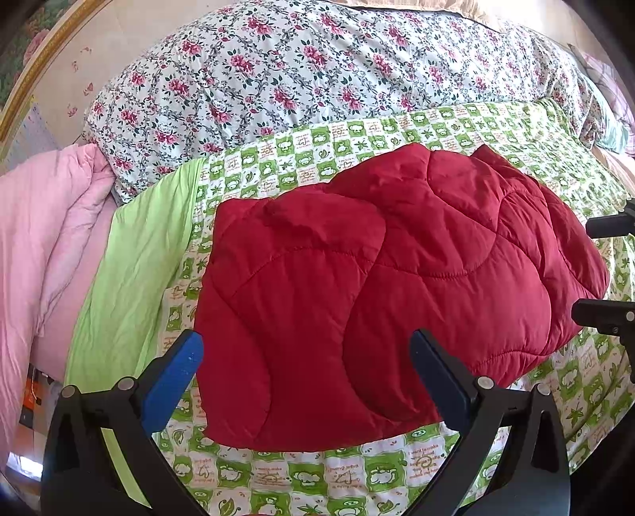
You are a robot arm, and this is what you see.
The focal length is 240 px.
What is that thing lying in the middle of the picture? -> It's a puffy, quilted red textile item, folded into a bundle.
How far into the scene is the point at (x=397, y=278), counting from the camera? Use a full sentence. -> The point at (x=397, y=278) has a depth from the camera of 18.1 centimetres.
How far does the camera sit from point (x=429, y=386)? Use a full sentence. -> In this image, the depth of point (x=429, y=386) is roughly 8.2 centimetres.
Does point (x=187, y=198) lie beyond 21 centimetres of the camera? -> Yes
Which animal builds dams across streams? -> The beaver.
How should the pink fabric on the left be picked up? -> Gently grip a fold and lift slowly.
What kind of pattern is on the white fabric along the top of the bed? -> It has a print of small pink or red flowers with dark stems and leaves.
